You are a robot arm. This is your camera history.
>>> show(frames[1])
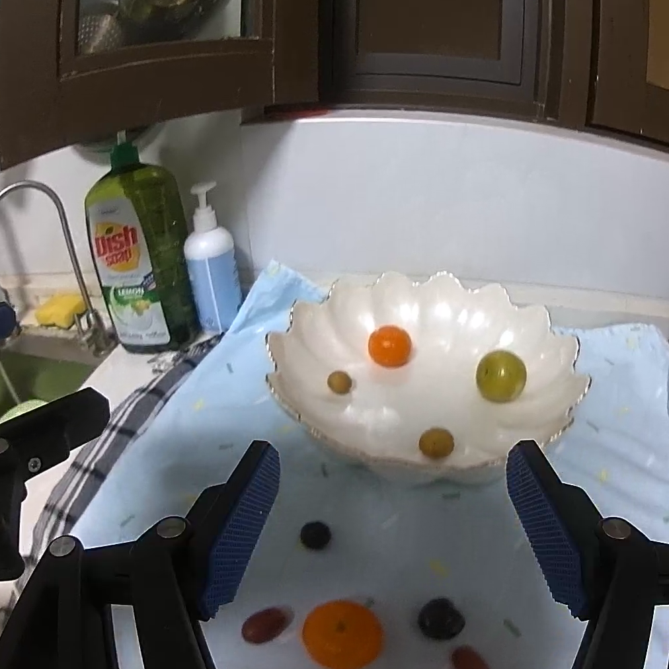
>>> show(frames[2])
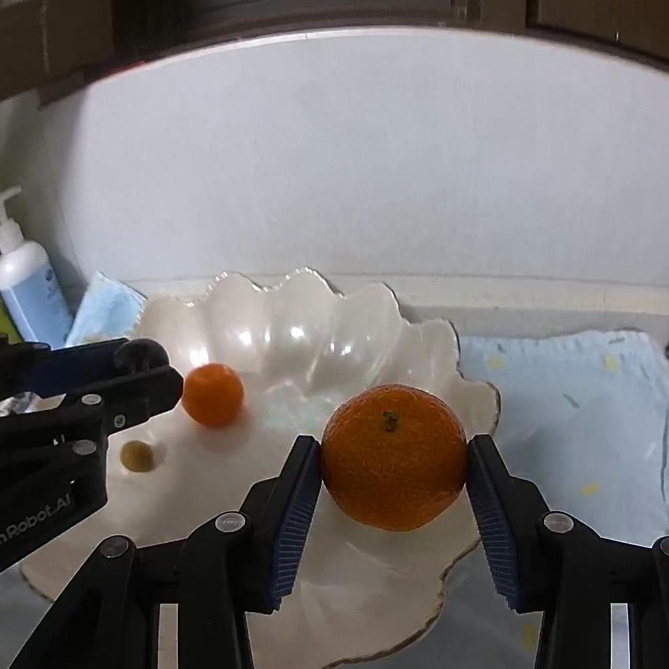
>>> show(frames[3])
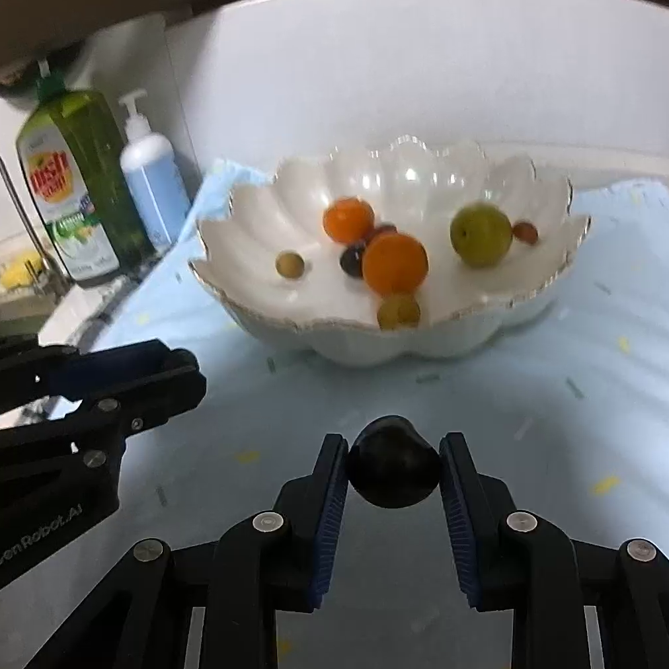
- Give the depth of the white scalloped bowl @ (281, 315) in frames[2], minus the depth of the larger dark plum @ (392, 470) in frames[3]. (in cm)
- 19.2 cm
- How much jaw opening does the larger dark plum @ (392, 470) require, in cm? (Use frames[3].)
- 2.8 cm
